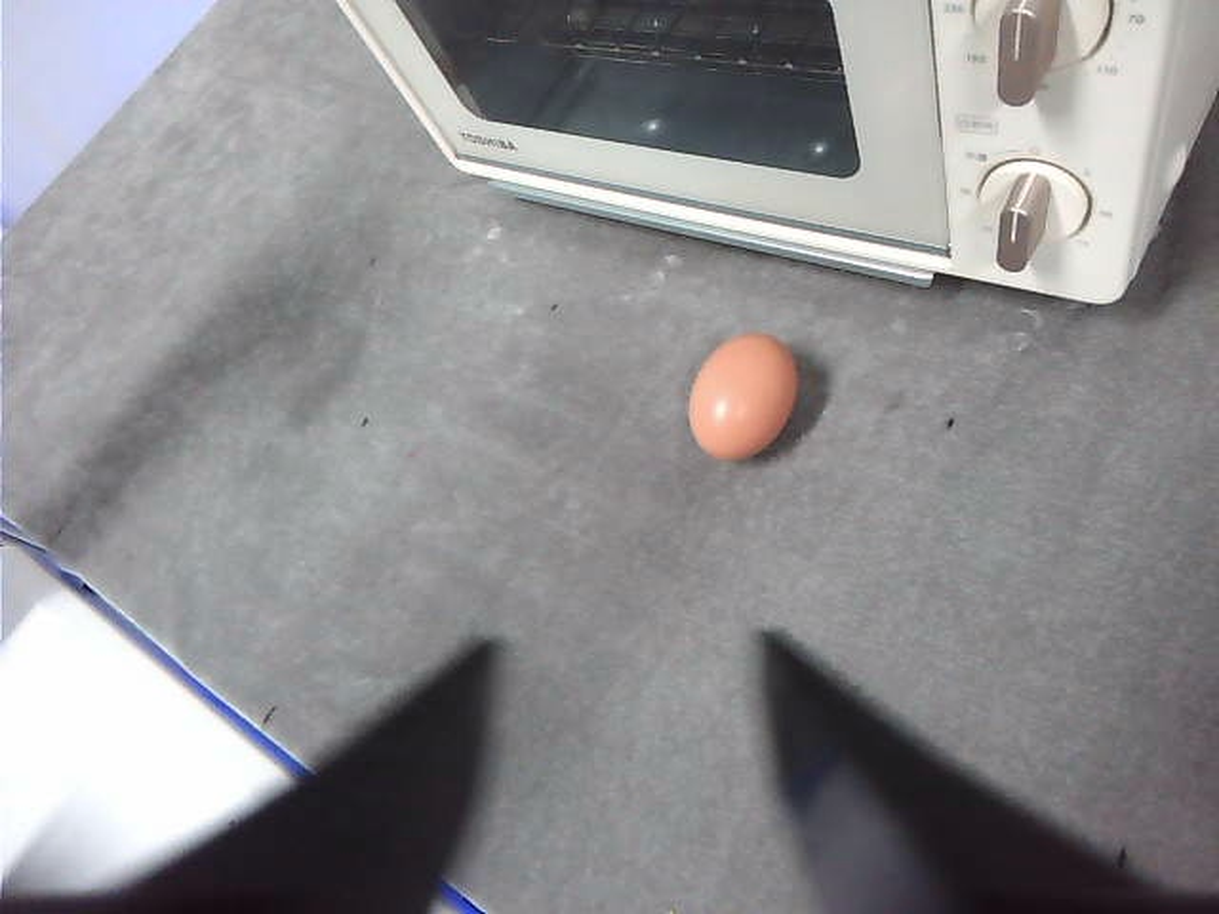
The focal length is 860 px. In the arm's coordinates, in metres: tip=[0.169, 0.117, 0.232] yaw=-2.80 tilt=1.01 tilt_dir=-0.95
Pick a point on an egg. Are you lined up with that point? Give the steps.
Egg: at (747, 385)
Spot straight below the gripper: (869, 870)
Offset right in the image: about -0.016 m
Offset up in the image: about 0.175 m
Image right, in the arm's axes = (cos(yaw), sin(yaw)) = (cos(-2.80), sin(-2.80)) = (-0.942, -0.335)
Image up, in the arm's axes = (-sin(yaw), cos(yaw)) = (0.335, -0.942)
Move = offset right * image right + offset up * image up = -0.016 * (-0.942, -0.335) + 0.175 * (0.335, -0.942) = (0.074, -0.159) m
New position = tip + move = (0.169, 0.117) + (0.074, -0.159) = (0.243, -0.042) m
Length of the move = sqrt(0.074^2 + (-0.159)^2) = 0.175 m
Lined up (within 0.02 m)? 0.175 >= 0.02, so no
